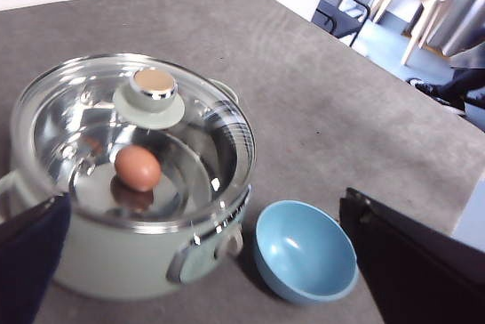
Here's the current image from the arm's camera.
[request] To slide the lid to the nearest side edge of the photo, which way should it move, left or right?
(1) left
(2) right
[reply] 1
[request] Which border of the image, left or right, is farther from the egg near (139,169)?
(1) left
(2) right
[reply] 2
[request] Is there more horizontal room between the lid and the left edge of the photo than between it and the right edge?
(1) no
(2) yes
[reply] 1
